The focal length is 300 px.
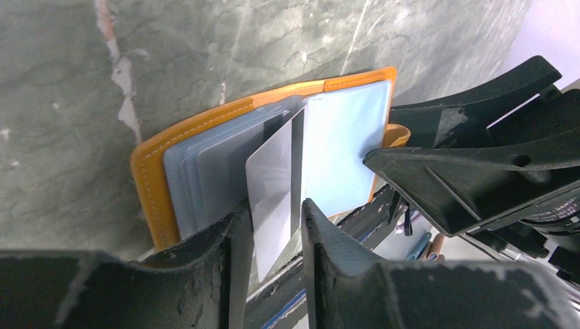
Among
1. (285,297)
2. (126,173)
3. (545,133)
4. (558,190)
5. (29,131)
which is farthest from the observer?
(285,297)

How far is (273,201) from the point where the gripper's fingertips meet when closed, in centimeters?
0.5

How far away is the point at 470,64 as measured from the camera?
14.05 inches

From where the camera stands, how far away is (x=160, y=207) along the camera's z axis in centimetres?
11.3

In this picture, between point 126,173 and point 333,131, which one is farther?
point 333,131

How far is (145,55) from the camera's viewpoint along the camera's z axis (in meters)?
0.093

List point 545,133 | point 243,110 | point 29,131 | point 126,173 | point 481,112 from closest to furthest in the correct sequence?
point 29,131 → point 126,173 → point 243,110 → point 545,133 → point 481,112

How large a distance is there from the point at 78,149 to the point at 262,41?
7.9cm

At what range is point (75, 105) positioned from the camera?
0.086 metres

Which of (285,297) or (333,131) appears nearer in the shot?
(333,131)

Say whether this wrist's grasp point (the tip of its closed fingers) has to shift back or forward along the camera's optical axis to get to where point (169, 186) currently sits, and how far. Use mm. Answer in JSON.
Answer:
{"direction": "back", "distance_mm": 40}

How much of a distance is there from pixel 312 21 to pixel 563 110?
162mm

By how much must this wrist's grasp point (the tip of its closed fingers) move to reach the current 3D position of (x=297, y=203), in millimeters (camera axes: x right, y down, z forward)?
(11, 5, 30)

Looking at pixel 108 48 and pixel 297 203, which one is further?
pixel 297 203

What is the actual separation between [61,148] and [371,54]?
170 millimetres

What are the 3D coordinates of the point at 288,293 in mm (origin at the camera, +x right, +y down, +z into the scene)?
(0, 116, 271)

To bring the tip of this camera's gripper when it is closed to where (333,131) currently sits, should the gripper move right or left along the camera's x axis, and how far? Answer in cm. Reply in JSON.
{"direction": "right", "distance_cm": 3.2}

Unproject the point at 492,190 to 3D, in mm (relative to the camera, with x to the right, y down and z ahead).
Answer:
(124, 15, 179)

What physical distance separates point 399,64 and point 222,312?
209 millimetres

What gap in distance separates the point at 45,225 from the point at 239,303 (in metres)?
0.069

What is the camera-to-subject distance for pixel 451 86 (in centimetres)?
34.2

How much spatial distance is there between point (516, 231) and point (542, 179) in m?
0.223

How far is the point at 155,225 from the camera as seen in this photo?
0.116 metres

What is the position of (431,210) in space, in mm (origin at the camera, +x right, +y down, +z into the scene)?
(96, 30, 198)

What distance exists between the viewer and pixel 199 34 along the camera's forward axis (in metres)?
0.102

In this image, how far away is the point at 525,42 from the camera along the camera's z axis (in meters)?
0.502

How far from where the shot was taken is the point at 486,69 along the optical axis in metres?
0.431
